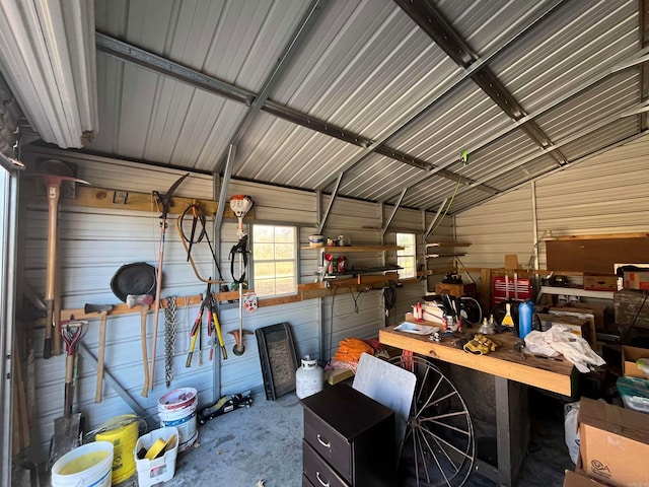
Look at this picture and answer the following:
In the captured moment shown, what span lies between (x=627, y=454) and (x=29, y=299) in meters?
3.80

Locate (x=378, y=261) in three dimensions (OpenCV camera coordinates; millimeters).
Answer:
(983, 322, 4719)

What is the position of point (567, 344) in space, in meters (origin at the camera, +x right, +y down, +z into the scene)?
(1.43, 0.59, 1.53)

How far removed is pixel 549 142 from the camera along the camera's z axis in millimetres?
3936

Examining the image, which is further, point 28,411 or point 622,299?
point 622,299

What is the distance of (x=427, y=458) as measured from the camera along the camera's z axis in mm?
2076

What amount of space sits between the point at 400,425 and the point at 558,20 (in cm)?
319

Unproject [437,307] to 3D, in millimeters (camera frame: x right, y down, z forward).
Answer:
(991, 564, 2281)

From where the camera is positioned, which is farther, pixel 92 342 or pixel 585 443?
pixel 92 342

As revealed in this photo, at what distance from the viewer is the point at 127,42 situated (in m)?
1.52

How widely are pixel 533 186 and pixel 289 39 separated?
5708 millimetres

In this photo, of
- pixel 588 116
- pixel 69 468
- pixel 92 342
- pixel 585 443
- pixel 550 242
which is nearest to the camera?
pixel 585 443

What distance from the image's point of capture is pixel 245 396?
298 centimetres

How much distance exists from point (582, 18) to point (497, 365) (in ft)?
8.73

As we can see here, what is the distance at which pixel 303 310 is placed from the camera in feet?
12.0

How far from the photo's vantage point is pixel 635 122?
3904mm

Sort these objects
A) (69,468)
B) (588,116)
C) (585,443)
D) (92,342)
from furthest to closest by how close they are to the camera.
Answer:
(588,116)
(92,342)
(69,468)
(585,443)

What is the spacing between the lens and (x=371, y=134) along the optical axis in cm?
286

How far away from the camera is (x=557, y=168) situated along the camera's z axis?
16.3ft

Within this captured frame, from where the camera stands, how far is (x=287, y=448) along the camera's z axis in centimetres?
223

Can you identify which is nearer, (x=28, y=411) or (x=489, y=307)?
(x=28, y=411)

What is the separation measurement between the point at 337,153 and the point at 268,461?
3.03 metres

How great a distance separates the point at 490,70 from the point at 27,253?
163 inches
